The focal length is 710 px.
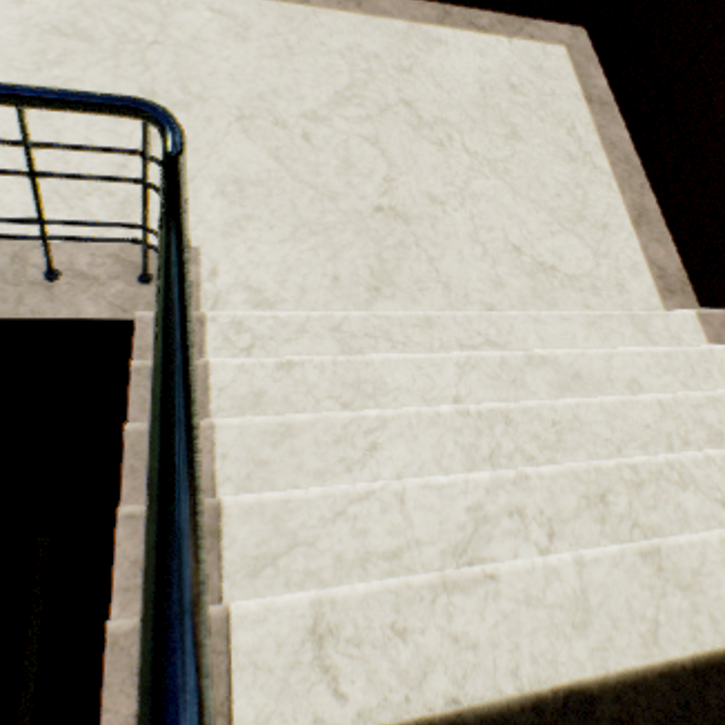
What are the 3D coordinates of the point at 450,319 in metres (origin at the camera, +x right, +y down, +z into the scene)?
(0.37, -0.19, 2.95)

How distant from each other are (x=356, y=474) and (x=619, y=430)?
0.96 metres

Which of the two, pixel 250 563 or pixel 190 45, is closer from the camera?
pixel 250 563

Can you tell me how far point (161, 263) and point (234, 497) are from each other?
0.74 metres

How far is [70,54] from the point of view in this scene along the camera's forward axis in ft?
10.8

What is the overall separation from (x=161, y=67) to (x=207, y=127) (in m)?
0.42

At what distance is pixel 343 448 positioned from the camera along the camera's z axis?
224cm

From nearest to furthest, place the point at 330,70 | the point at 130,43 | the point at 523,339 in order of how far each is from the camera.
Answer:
the point at 523,339 → the point at 130,43 → the point at 330,70

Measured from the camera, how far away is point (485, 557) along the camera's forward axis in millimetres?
2021

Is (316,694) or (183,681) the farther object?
(316,694)

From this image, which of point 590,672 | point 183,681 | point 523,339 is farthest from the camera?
point 523,339

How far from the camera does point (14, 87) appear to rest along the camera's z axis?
6.43 ft

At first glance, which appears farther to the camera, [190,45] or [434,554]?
[190,45]

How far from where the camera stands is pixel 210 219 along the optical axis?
10.1 feet

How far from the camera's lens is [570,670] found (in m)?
1.77

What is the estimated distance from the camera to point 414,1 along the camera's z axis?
13.3 ft

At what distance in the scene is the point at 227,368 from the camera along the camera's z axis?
2.45 metres

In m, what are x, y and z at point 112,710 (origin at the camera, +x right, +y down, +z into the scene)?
(-0.46, 0.64, 1.56)

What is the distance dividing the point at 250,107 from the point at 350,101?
0.52m

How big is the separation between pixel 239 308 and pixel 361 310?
1.65 feet

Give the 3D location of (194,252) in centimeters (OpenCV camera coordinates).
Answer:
(-68, -47, 300)

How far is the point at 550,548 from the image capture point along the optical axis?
2.07 meters

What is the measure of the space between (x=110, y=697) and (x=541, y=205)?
2.86 metres
